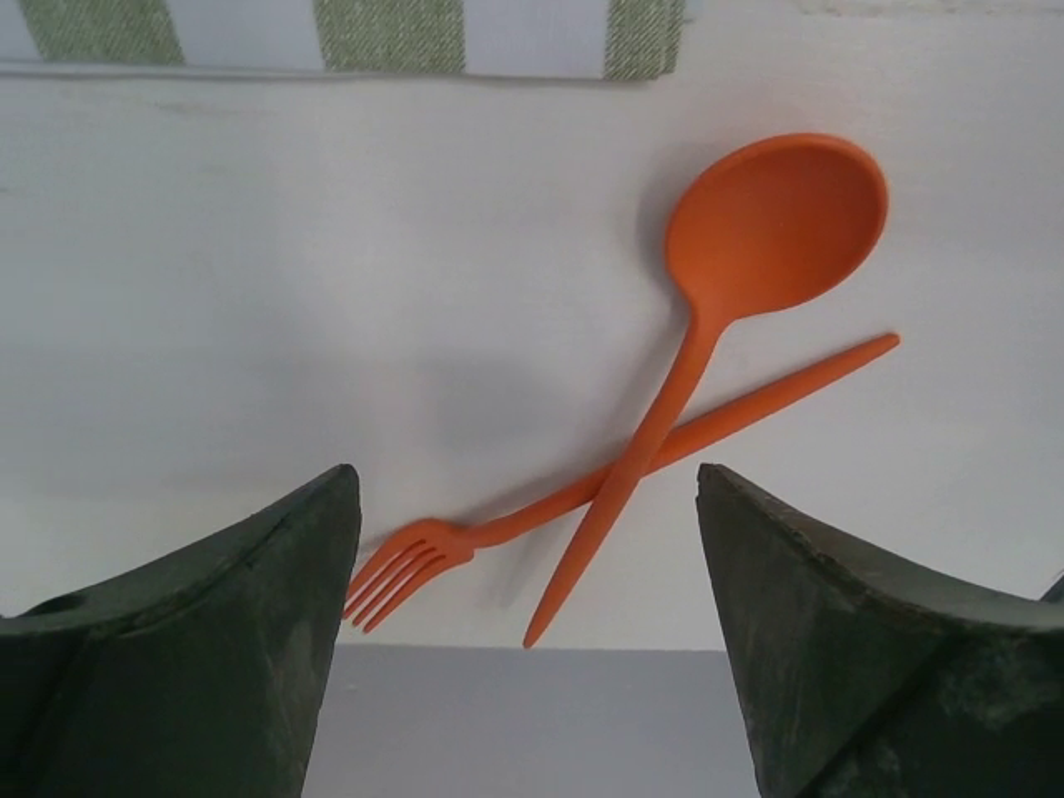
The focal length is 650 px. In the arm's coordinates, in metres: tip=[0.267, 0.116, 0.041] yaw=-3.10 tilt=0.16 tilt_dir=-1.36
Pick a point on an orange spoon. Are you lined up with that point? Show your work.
Orange spoon: pixel (777, 223)
Where the gripper would land: (530, 400)
Gap right in the picture ≈ 0.051 m
Gap up in the picture ≈ 0.053 m
Picture right, in the arm's axes = (cos(yaw), sin(yaw)) = (cos(-3.10), sin(-3.10)) = (-0.999, -0.042)
Picture up, in the arm's axes = (-sin(yaw), cos(yaw)) = (0.042, -0.999)
Move = gap right · picture right + gap up · picture up = 0.051 · (-0.999, -0.042) + 0.053 · (0.042, -0.999) = (-0.049, -0.055) m
Target = tip + move = (0.267, 0.116) + (-0.049, -0.055) = (0.218, 0.061) m
Length of the move = √((-0.049)² + (-0.055)²) = 0.074 m
Lined up (within 0.02 m)? 0.074 ≥ 0.02, so no
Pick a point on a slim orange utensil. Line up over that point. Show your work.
Slim orange utensil: pixel (429, 547)
Where the gripper would land: (530, 400)
Gap right in the picture ≈ -0.033 m
Gap up in the picture ≈ -0.061 m
Picture right, in the arm's axes = (cos(yaw), sin(yaw)) = (cos(-3.10), sin(-3.10)) = (-0.999, -0.042)
Picture up, in the arm's axes = (-sin(yaw), cos(yaw)) = (0.042, -0.999)
Move = gap right · picture right + gap up · picture up = -0.033 · (-0.999, -0.042) + (-0.061) · (0.042, -0.999) = (0.030, 0.062) m
Target = tip + move = (0.267, 0.116) + (0.030, 0.062) = (0.297, 0.178) m
Length of the move = √(0.030² + 0.062²) = 0.069 m
Lined up before the move (within 0.02 m)? 0.069 ≥ 0.02, so no
